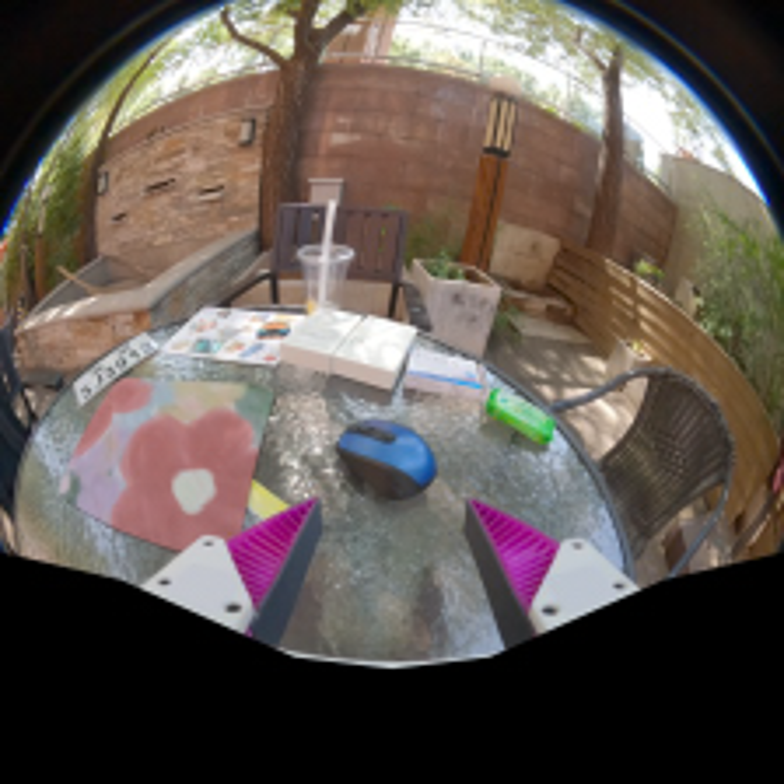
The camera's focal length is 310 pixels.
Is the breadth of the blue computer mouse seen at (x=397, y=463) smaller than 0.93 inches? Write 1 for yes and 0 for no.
0
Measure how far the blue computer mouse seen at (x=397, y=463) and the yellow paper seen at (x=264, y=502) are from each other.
~4.6 inches
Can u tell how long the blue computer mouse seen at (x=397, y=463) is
~3.2 inches
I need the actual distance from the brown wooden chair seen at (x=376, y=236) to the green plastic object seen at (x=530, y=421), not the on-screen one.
~35.5 inches
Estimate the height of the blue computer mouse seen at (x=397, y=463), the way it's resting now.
~1.3 inches
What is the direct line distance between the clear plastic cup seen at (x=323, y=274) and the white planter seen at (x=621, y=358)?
~94.7 inches
